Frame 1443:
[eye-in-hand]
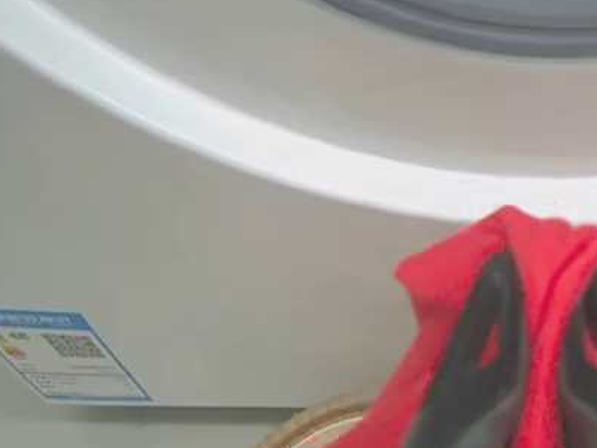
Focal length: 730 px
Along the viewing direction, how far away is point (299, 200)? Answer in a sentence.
I'd say 30.9 cm.
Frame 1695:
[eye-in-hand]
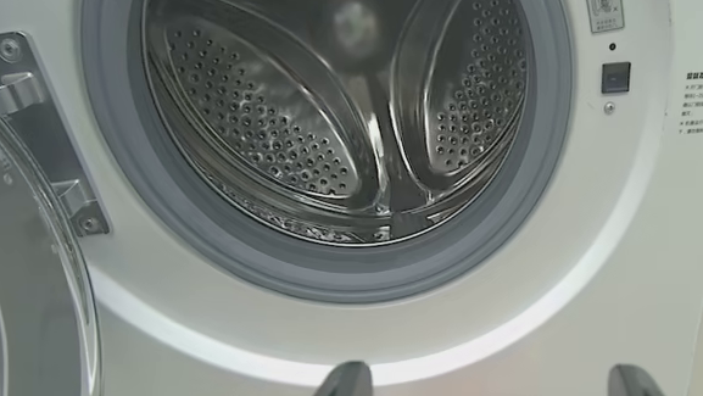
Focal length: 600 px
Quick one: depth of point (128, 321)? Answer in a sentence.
It's about 49.2 cm away.
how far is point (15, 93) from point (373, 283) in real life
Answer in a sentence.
That's roughly 25.8 cm.
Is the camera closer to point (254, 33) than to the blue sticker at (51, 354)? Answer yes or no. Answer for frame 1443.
Yes
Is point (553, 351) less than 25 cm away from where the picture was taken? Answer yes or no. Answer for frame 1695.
No
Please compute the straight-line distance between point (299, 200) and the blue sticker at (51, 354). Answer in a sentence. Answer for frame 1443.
I get 20.7 cm.
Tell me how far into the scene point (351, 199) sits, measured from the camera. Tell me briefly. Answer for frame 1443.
About 30.3 cm.
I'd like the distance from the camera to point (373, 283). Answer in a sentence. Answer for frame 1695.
It's roughly 49.2 cm from the lens.
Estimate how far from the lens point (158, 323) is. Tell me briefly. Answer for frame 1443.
40.7 cm, roughly.
